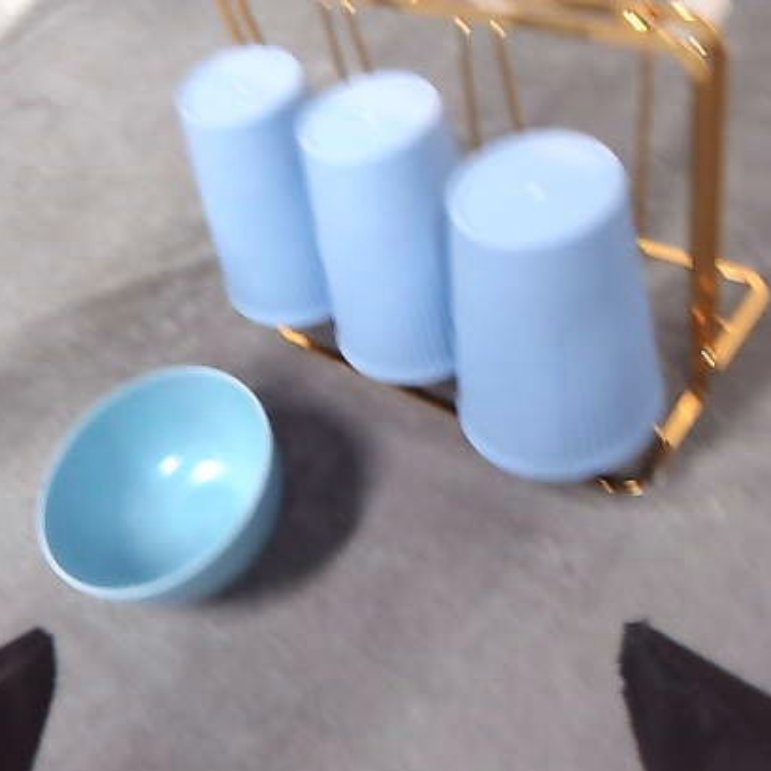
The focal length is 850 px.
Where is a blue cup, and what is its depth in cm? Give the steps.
Location: (558, 368)
Opposite edges: (546, 130), (566, 480)
Apparent span = sqrt((566 - 546)**2 + (480 - 130)**2) = 351 px
Real span ~ 12.8 cm
Depth = focal length * real span / apparent span = 850 * 12.8 / 351 = 31.0 cm
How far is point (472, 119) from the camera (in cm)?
51.9
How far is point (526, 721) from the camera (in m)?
0.330
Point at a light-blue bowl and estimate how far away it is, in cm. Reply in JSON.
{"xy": [161, 491], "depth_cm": 43.8}
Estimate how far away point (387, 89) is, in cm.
33.6
